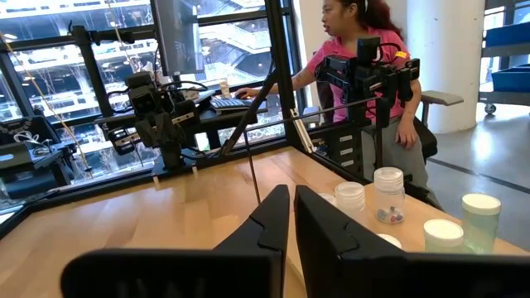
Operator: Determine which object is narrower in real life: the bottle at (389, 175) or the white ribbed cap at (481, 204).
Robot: white ribbed cap
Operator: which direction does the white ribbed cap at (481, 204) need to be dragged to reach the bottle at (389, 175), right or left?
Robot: left
